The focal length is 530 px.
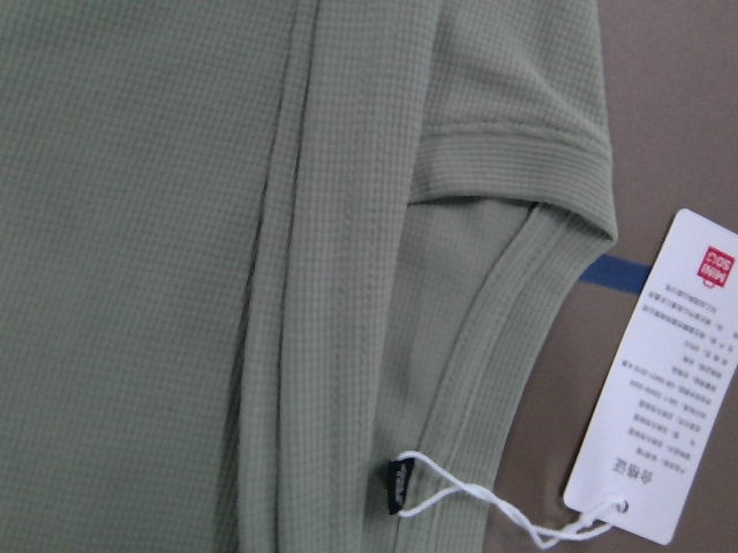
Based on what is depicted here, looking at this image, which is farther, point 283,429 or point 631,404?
point 631,404

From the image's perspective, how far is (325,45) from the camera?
0.15 metres

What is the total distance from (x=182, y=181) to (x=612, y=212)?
0.406 ft

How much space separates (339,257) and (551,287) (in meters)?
0.06

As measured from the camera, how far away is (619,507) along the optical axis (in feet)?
0.54

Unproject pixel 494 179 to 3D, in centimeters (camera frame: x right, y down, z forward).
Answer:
(3.6, -2.8, 15.6)

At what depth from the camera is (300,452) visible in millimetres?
146

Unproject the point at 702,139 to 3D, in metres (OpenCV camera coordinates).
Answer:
(0.107, -0.043, 0.171)

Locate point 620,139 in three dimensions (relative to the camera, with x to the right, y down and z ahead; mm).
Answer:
(79, -42, 167)

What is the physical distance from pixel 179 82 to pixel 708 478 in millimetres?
199

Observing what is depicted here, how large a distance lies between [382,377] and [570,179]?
79 mm

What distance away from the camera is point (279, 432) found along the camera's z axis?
146mm

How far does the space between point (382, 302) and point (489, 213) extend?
41 millimetres

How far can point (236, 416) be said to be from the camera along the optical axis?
14.6 cm

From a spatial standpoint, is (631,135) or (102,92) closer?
(102,92)

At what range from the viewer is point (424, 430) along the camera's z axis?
0.502ft

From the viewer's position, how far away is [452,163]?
15.4 centimetres

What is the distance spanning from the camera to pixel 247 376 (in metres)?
0.14

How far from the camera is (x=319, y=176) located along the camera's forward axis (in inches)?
5.87

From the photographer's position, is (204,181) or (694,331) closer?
(204,181)

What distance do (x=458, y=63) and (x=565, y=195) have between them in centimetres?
4.9
